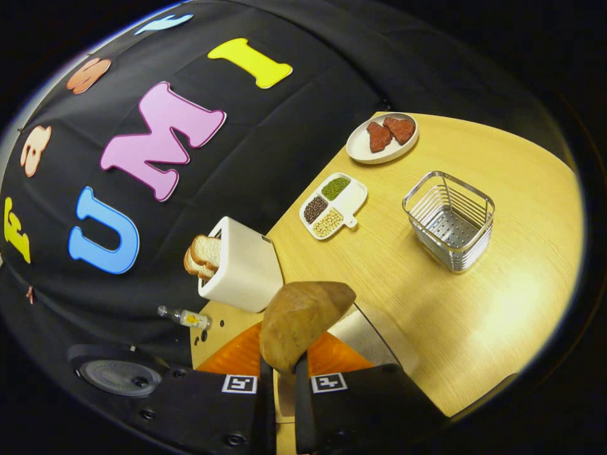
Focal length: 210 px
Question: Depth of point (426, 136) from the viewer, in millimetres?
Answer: Its depth is about 335 millimetres.

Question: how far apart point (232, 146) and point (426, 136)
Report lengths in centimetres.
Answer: It's about 52.7 centimetres.

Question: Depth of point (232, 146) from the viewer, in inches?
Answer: It's about 21.4 inches away.

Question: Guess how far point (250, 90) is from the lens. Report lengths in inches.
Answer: That's 19.2 inches.

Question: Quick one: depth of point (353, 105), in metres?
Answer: About 0.654 metres.

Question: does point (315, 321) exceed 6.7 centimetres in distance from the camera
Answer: yes

